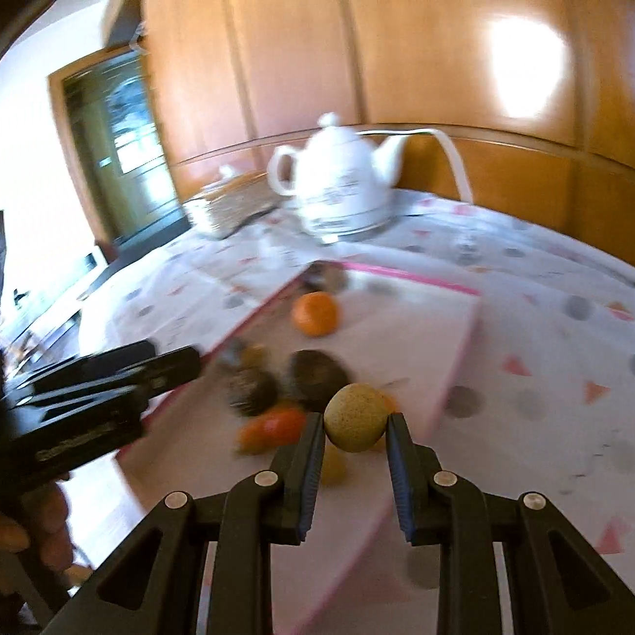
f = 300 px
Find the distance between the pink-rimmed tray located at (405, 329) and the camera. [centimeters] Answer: 27 centimeters
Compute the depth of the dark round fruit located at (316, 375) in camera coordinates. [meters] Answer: 0.21 meters
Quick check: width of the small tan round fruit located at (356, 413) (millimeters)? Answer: 24 millimeters
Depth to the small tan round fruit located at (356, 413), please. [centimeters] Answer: 11 centimeters
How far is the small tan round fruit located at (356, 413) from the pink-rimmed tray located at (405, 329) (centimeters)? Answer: 17 centimeters
